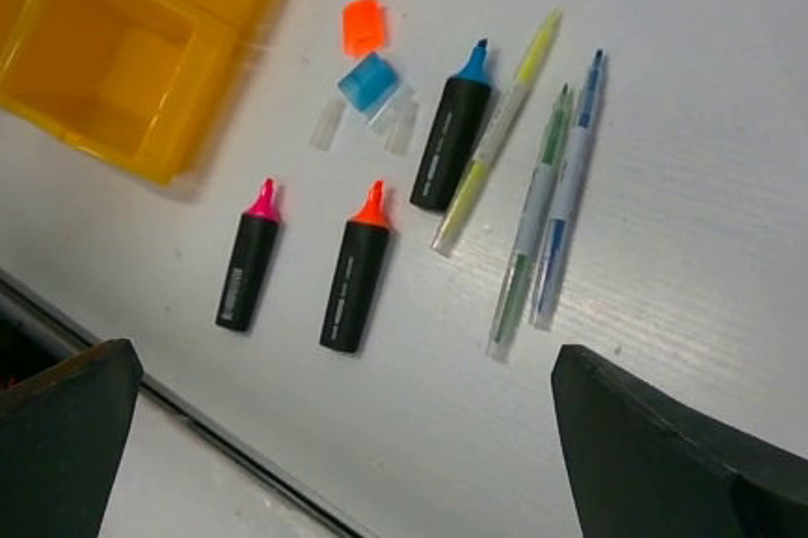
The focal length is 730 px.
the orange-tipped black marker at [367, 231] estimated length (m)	0.099
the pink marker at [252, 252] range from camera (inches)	18.0
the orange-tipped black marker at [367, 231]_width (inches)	1.0
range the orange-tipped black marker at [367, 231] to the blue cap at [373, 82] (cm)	9.8
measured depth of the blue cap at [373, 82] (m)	0.443
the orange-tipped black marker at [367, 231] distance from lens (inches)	16.1
